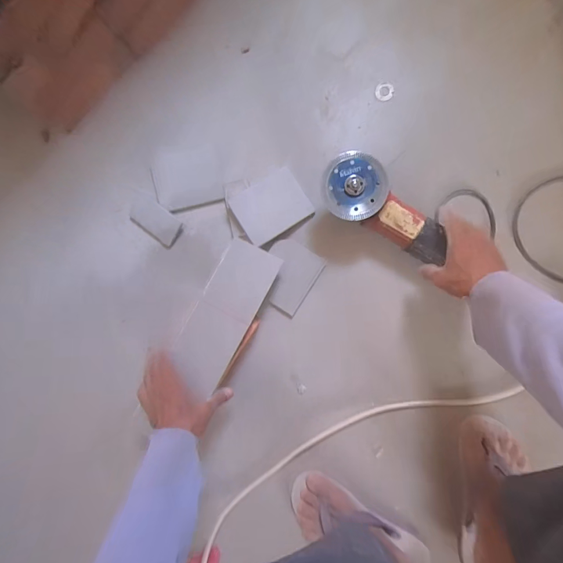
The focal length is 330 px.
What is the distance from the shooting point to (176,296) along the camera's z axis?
611 mm

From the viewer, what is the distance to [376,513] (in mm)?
566

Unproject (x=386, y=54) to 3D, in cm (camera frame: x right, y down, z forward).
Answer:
(17.7, -38.1, 54.7)

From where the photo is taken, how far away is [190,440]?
1.393 ft

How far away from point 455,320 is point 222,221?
1.434 feet

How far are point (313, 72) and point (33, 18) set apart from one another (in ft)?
1.377

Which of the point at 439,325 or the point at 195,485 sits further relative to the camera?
the point at 439,325

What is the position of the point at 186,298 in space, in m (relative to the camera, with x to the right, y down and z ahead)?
(-0.178, 0.032, 0.611)

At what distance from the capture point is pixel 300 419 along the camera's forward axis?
1.885 ft

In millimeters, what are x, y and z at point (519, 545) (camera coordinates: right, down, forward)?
(316, 350, 432)

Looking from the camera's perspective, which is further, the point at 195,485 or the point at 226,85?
the point at 226,85

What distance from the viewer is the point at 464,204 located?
1.774 ft

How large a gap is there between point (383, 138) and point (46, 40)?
0.543 meters

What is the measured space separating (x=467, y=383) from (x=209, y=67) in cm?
71.0

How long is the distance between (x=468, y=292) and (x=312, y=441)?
363mm

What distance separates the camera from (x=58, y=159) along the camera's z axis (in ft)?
2.664

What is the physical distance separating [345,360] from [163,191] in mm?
449

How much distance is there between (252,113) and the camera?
0.576 m

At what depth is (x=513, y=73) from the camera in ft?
1.774

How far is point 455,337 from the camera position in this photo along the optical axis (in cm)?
54.9
